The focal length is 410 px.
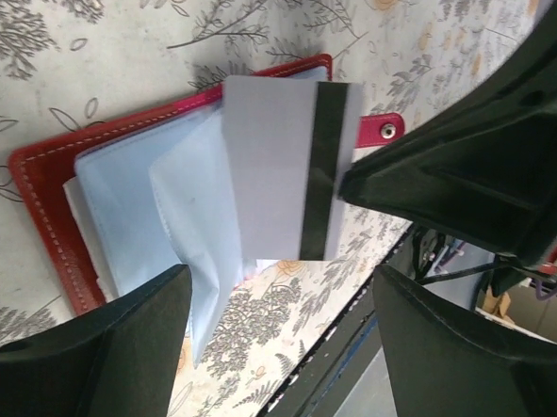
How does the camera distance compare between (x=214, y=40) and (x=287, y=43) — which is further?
(x=287, y=43)

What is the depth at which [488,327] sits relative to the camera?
0.08 meters

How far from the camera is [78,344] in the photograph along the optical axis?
7.3cm

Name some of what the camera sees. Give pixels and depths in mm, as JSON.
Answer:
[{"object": "pale grey credit card", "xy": [274, 166], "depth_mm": 172}]

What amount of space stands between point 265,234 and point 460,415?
0.12 metres

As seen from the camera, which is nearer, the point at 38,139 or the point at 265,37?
the point at 38,139

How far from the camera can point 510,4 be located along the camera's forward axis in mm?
426

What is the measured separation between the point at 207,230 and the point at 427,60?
239mm

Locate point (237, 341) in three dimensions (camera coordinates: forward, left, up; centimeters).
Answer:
(23.9, 2.4, -7.9)

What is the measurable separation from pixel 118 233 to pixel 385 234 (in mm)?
267

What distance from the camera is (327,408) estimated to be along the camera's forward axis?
0.38 meters

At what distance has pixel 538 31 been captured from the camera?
0.16 meters

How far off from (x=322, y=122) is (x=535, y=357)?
122mm

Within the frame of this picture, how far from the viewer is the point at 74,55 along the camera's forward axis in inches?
4.96

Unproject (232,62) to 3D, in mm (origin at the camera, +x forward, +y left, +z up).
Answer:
(172, 19, 61)

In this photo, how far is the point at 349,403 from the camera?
0.42 meters

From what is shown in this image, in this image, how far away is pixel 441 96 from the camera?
36.0 centimetres

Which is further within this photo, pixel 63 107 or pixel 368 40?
pixel 368 40
